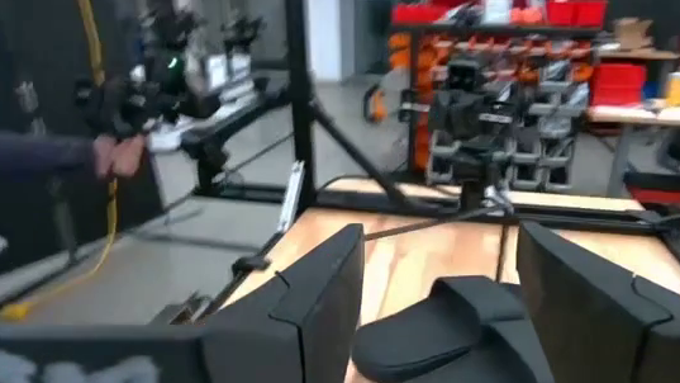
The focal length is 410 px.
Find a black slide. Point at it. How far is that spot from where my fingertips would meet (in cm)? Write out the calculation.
Where the fingertips would meet: pixel (439, 240), depth: about 10.9 cm
Black slide: pixel (407, 344), depth: about 42.3 cm
Ahead = object depth - fingertip depth = 42.3 - 10.9 = 31.4 cm
Right of the fingertips: about -0.3 cm
Down from the fingertips: about 16.1 cm
Straight-line distance = sqrt(ahead^2 + right^2 + down^2) = sqrt(31.4^2 + (-0.3)^2 + 16.1^2) = 35.3 cm
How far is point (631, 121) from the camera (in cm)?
214.6
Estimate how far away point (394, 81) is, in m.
2.754
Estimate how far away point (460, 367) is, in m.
0.398
